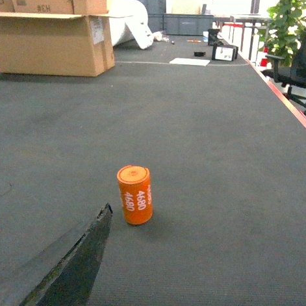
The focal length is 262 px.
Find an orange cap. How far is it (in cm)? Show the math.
Location: (134, 195)
Edge pixels: (131, 165), (141, 224)
Size in the image = √((141 - 131)² + (224 - 165)²) = 60 px
Actual size ≈ 9.1 cm
Distance = focal length × actual size / size in the image = 262 × 9.1 / 60 = 39.7 cm
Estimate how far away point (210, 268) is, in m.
0.338
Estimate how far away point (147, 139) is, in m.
0.654
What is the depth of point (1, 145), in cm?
60.5
